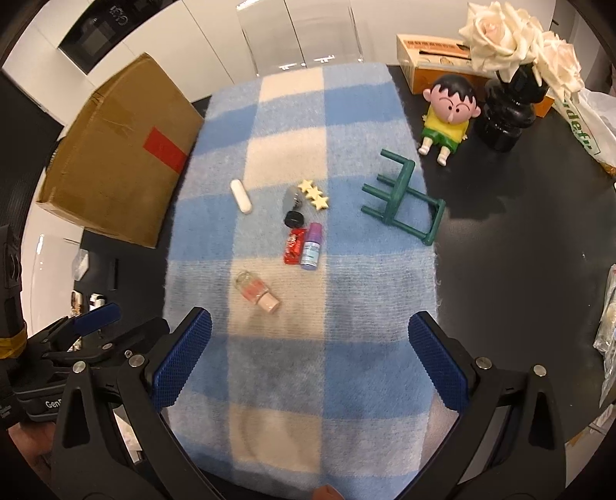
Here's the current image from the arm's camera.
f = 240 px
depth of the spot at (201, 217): 0.345 metres
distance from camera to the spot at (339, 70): 0.378 metres
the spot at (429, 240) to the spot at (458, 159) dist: 0.145 metres
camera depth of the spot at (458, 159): 0.281 metres
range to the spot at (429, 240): 0.252 metres
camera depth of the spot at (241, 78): 1.052 metres
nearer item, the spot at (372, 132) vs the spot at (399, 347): The spot at (399, 347)
